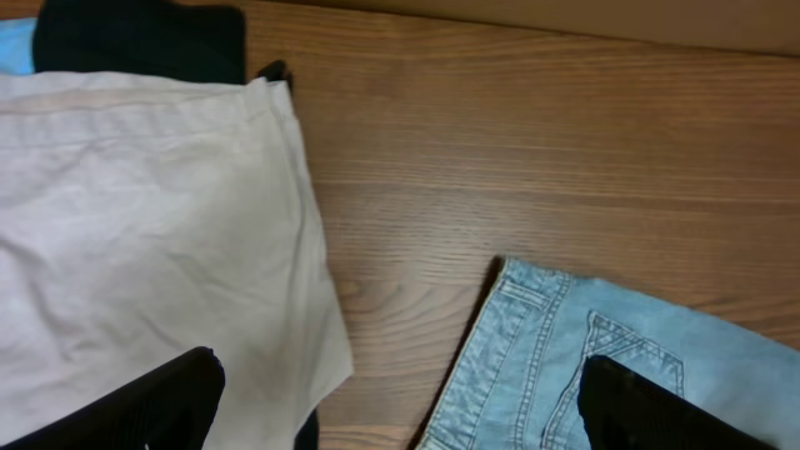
Operator: Along the gripper's forward direction, how far do the fingertips have left to the beige garment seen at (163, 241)?
Robot: 20.7cm
Operator: Find the left/right offset of the beige garment relative to the tips of the gripper.
Robot: 18.6cm to the left
Operator: How far left or right should I steer the arm to line up with the denim seen at (559, 318)?
Robot: 14.8cm to the right
